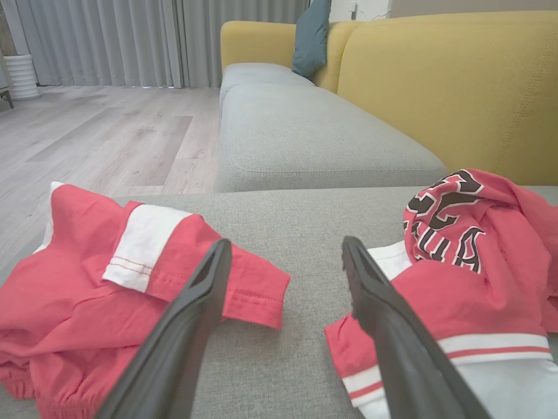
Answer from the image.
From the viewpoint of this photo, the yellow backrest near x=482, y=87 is 64.3 centimetres away.
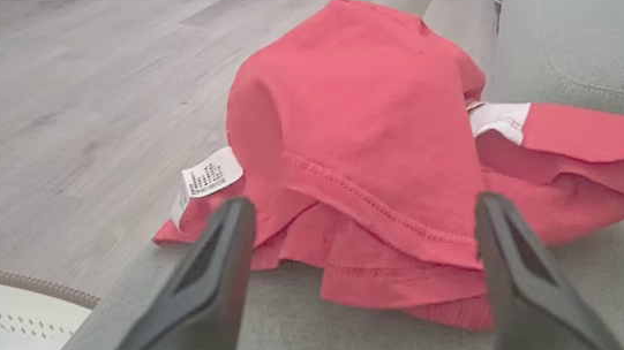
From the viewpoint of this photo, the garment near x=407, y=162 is 26.0 centimetres away.
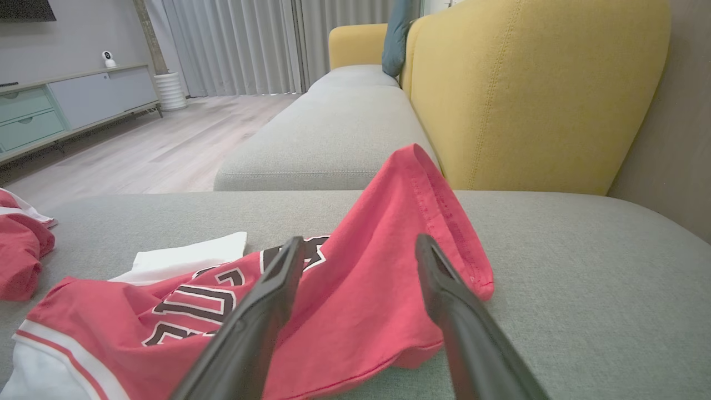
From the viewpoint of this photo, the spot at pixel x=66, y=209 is 45.5 centimetres away.
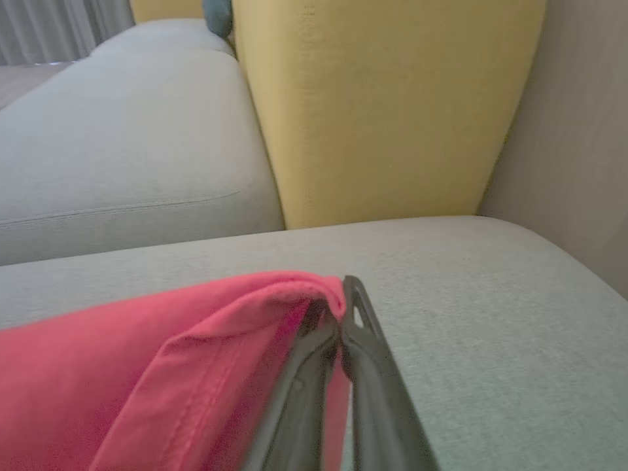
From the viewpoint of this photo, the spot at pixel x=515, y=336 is 21.8 centimetres away.
